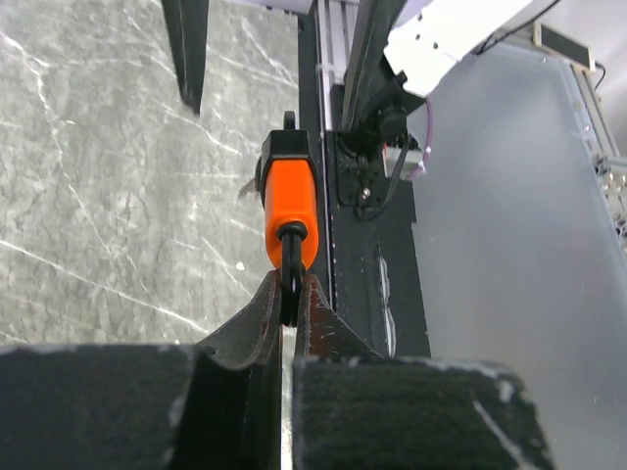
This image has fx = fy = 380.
<question>How far into the scene is pixel 564,372, counting from the camera in cm? Digits only.</question>
<answer>50.3</answer>
<question>Is pixel 49,140 less than 30cm out from the lens?</question>
<answer>no</answer>
<question>Does pixel 516,300 fall at a range of less than 95cm from the camera?</question>
<answer>yes</answer>
<question>Which one is closer to the lens, pixel 506,230 or pixel 151,148, in this image?</question>
<answer>pixel 151,148</answer>
<question>Compute the depth of pixel 69,21 in camera coordinates. Use cm. Digits only.</question>
<answer>49.6</answer>
<question>Estimate depth: pixel 234,88. Use cm. Digits only.</question>
<answer>52.8</answer>
